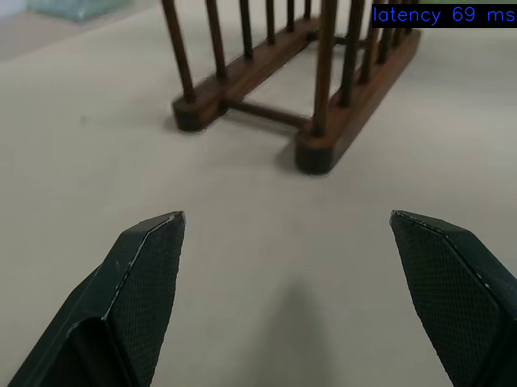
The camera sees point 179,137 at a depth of 219 millimetres.
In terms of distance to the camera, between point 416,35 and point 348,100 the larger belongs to point 416,35.
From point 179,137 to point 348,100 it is 113 millimetres.
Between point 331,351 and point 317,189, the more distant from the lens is point 317,189.
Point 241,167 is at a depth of 191 millimetres.
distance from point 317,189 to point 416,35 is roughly 204 millimetres
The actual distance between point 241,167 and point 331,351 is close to 113 millimetres.
